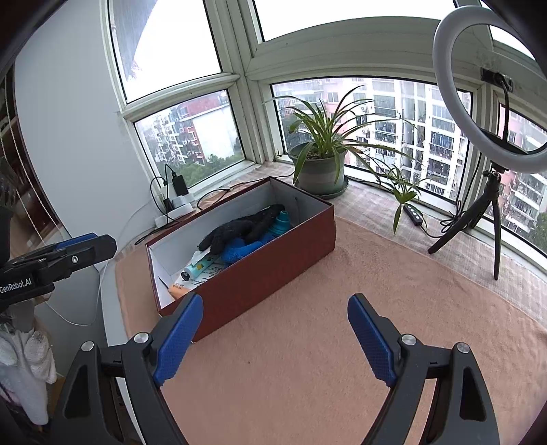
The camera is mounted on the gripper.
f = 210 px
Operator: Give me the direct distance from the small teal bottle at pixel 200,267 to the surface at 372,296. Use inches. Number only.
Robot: 11.4
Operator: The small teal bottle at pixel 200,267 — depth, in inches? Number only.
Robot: 13.5
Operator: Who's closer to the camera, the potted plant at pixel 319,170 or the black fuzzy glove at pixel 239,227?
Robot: black fuzzy glove
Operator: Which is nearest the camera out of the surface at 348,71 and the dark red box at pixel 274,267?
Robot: dark red box at pixel 274,267
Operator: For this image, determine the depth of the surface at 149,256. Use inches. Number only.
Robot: 13.2
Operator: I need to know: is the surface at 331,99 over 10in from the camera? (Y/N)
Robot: Y.
